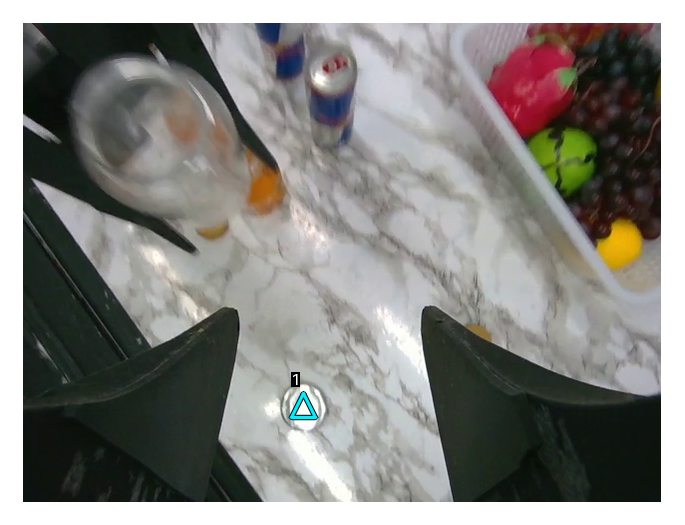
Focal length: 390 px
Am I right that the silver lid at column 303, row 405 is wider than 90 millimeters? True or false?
false
